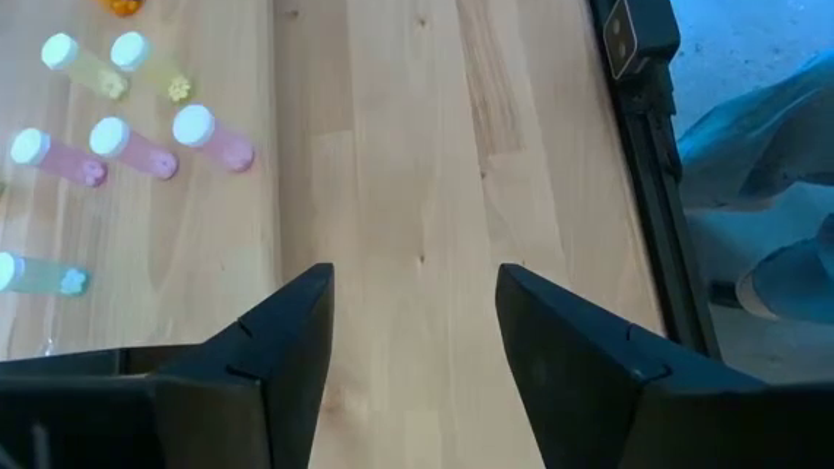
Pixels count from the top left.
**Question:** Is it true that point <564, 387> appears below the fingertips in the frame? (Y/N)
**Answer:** Y

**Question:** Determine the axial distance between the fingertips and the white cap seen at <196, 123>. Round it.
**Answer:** Roughly 20 cm

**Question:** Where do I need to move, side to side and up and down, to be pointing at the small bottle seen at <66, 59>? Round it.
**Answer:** 24 cm left, 4 cm up

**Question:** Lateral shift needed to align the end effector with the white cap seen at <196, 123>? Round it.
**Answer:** 12 cm left

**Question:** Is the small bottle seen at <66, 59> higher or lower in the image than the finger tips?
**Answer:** Higher

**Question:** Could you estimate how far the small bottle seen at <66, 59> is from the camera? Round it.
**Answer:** Roughly 35 cm

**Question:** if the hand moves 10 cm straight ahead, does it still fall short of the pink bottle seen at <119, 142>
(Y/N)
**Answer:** Y

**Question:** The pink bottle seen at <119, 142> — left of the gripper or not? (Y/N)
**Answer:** Y

